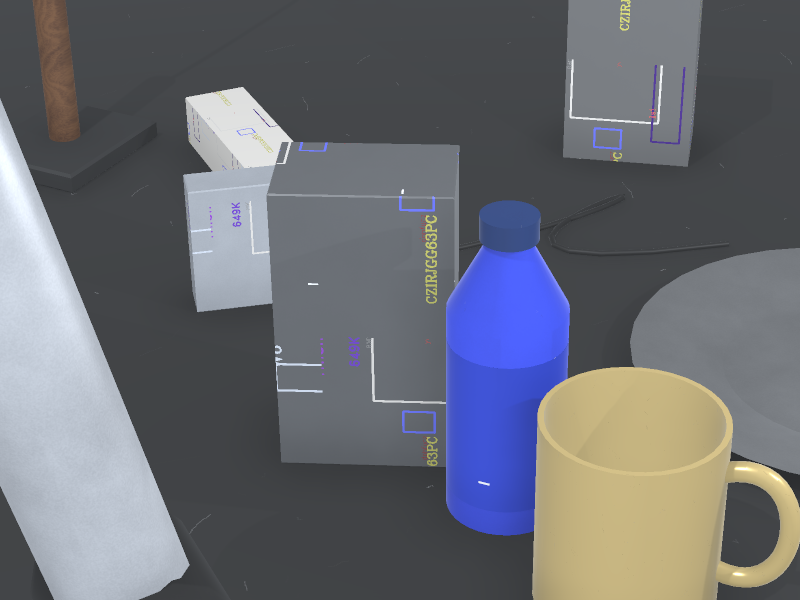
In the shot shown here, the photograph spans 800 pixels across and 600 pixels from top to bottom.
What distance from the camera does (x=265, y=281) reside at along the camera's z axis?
1.144 metres

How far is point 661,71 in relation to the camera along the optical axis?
1.283 m

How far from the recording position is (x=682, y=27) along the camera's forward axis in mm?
1264

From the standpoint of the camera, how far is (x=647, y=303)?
3.664ft

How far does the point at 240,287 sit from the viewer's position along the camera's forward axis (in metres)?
1.142

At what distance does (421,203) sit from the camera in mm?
915

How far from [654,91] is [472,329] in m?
0.459

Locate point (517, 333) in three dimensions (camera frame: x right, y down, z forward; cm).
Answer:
(5.7, 1.6, 88.3)

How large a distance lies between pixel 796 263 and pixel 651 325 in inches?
5.04

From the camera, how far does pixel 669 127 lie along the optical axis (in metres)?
1.303

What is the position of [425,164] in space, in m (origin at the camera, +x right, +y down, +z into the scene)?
(0.013, -0.071, 0.946)

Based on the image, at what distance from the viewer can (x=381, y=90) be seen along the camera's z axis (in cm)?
144.3

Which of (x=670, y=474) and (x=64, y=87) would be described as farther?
(x=64, y=87)

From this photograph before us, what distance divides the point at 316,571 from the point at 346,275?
153mm

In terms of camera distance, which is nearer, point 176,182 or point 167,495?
point 167,495

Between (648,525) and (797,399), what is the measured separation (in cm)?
25.2

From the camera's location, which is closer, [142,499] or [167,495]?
[142,499]
